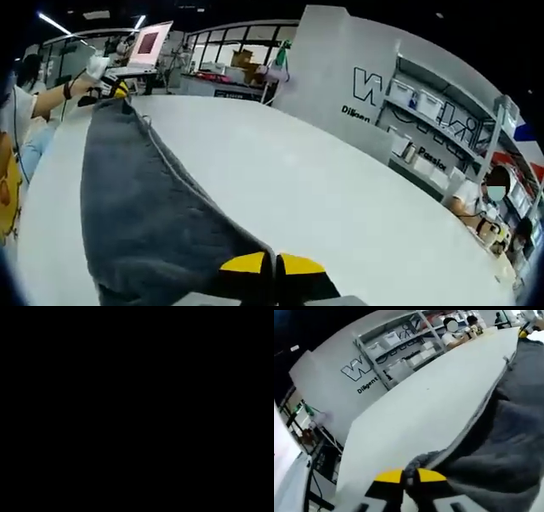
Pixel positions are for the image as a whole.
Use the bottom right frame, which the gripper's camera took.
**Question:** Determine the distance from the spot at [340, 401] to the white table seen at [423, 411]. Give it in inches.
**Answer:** About 96.6 in.

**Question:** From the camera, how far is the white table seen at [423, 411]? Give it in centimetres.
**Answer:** About 33.5 cm.

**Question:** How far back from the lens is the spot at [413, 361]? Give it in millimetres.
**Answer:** About 2177 mm.

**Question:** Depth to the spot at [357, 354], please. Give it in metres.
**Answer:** About 2.208 m.

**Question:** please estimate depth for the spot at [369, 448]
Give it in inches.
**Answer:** About 13.7 in.

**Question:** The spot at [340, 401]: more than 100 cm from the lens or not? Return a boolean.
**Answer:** True

